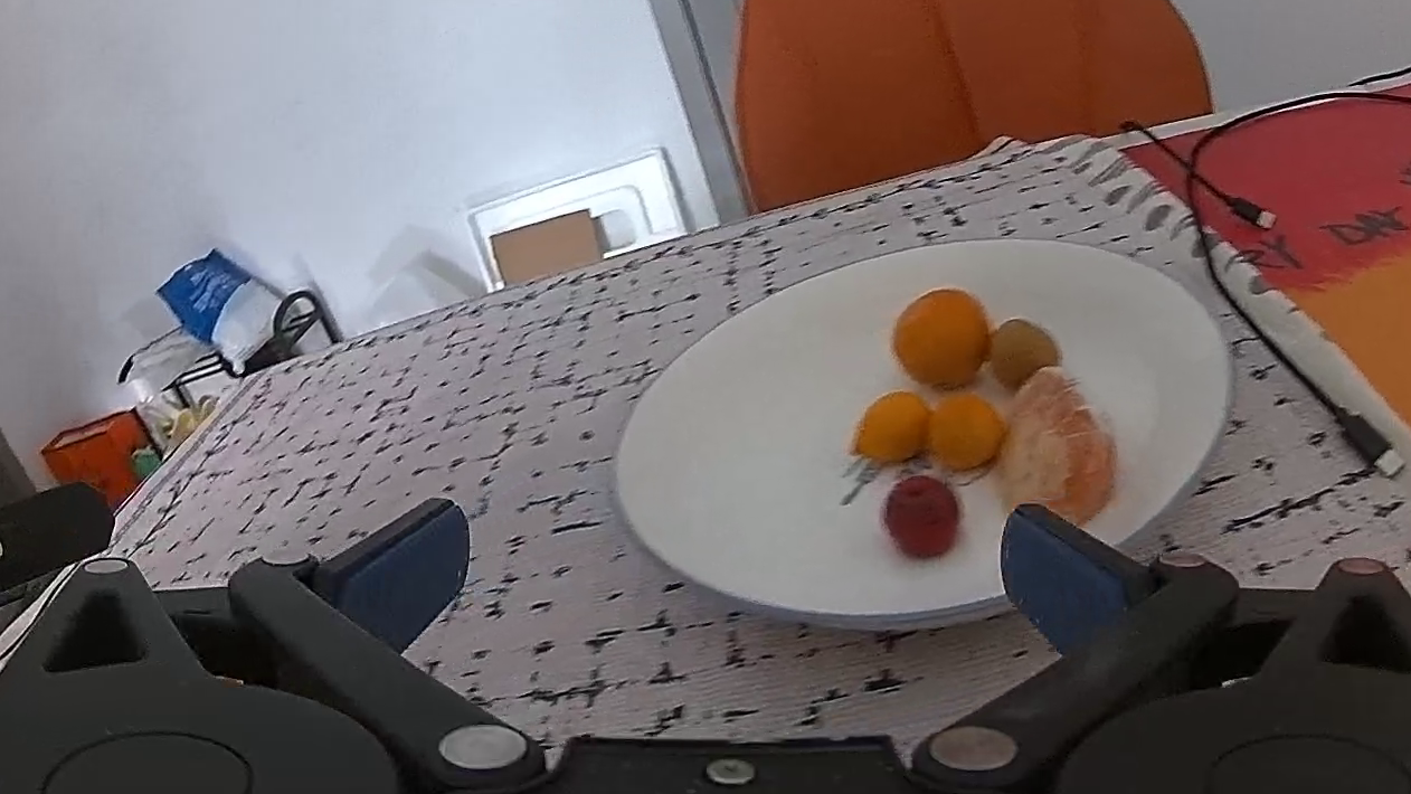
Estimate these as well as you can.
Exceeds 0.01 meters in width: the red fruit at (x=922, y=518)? Yes.
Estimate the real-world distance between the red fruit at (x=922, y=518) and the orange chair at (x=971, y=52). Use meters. 0.662 meters.
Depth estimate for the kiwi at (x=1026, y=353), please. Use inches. 11.2 inches.
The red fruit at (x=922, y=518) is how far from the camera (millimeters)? 234 millimeters.
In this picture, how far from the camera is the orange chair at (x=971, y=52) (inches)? 30.9 inches.
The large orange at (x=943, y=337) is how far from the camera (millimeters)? 299 millimeters.
